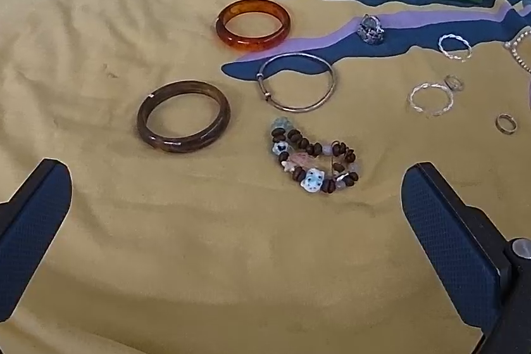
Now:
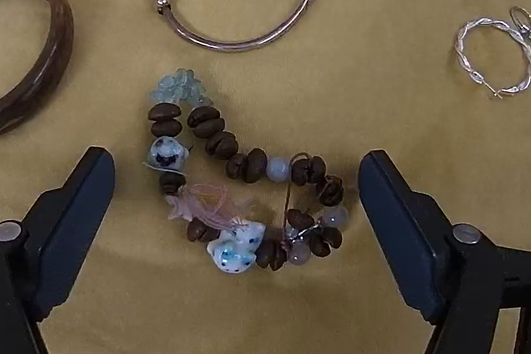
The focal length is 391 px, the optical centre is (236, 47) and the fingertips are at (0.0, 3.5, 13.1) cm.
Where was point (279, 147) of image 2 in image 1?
[326, 142]
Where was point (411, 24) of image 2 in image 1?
[385, 92]
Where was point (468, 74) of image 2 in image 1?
[415, 109]
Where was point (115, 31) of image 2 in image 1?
[247, 106]
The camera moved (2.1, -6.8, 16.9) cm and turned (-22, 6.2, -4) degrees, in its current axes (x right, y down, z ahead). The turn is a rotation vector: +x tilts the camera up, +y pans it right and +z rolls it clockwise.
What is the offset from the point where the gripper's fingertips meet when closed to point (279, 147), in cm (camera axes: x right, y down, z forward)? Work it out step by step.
In image 1: (326, 142)
Lens distortion: small
Corrected for the turn = (326, 142) rotated by (22, -6.2, 4) degrees = (279, -6)
Disparity in y = -6 − 147 = -153 px
Pixels from centre = -6 − 47 = -53 px
Depth = (focal length × move down − pixels from centre × move ahead) / disparity = (391 × (-6.8) − (-53) × 16.9) / (-153) = (-2658.8 − (-895.7)) / (-153) = -1763.1 / (-153) = 11.5 cm
Right of the camera = (x − centre x) × depth / focal length = (279 − 236) × 11.5 / 391 = 1.3 cm
Down from the camera = (y − centre y) × depth / focal length = (147 − 47) × 11.5 / 391 = 2.9 cm
Offset = (right, down, depth) − fingertips = (1.3, 2.9, 11.5) − (0.0, 3.5, 13.1) = (1.3, -0.6, -1.6) cm
Between the fingers? yes
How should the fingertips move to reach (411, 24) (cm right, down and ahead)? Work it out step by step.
In image 1: (385, 92)
Lens distortion: too large to triangulate
Depth ≈ 14.9 cm
Right of the camera ≈ 7.2 cm
Down from the camera ≈ -1.0 cm
Offset = (right, down, depth) − fingertips = (7.2, -1.0, 14.9) − (0.0, 3.5, 13.1) = (7.2, -4.5, 1.8) cm
Between the fingers? no
